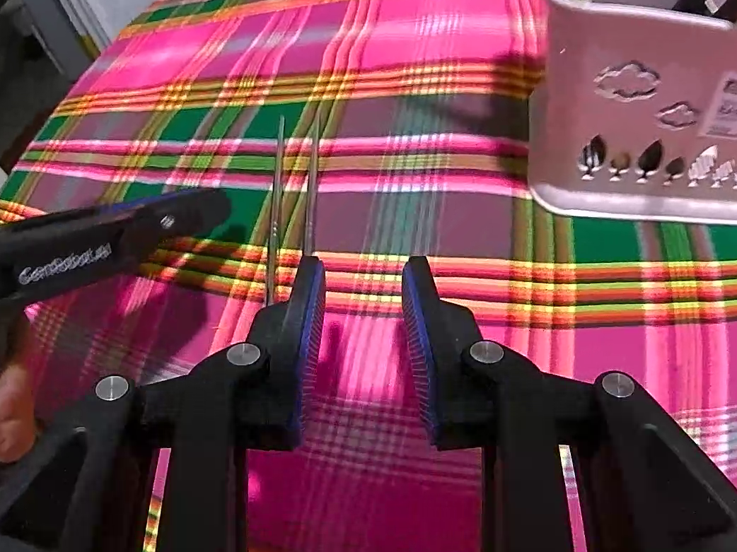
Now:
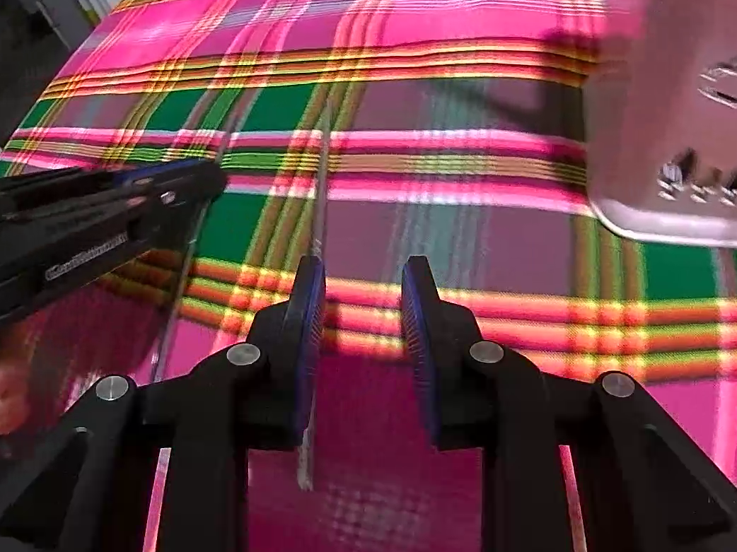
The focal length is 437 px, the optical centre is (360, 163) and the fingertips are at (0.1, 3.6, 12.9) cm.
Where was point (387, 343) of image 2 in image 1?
[367, 299]
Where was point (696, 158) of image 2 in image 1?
[606, 146]
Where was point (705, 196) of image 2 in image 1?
[621, 177]
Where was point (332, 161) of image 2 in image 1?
[320, 163]
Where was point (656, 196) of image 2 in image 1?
[578, 179]
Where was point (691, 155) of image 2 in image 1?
[601, 143]
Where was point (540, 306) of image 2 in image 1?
[485, 268]
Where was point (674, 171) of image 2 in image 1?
[592, 158]
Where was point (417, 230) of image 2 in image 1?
[388, 212]
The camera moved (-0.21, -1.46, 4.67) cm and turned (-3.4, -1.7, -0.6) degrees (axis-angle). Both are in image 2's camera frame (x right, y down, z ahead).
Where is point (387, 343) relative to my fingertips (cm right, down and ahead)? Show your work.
Same point in image 1: (367, 299)
Lens distortion: too large to triangulate
Depth by eye ≈ 14.6 cm
Right of the camera ≈ 1.0 cm
Down from the camera ≈ 6.4 cm
Offset = (right, down, depth) − fingertips = (1.0, 6.4, 14.6) − (0.1, 3.6, 12.9) = (0.9, 2.8, 1.7) cm
Between the fingers? no
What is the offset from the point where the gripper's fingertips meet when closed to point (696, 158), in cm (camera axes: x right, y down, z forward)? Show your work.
Same point in image 1: (606, 146)
Lens distortion: too large to triangulate
Depth by eye ≈ 11.0 cm
Right of the camera ≈ 10.9 cm
Down from the camera ≈ -0.2 cm
Offset = (right, down, depth) − fingertips = (10.9, -0.2, 11.0) − (0.1, 3.6, 12.9) = (10.8, -3.8, -1.9) cm
Between the fingers? no
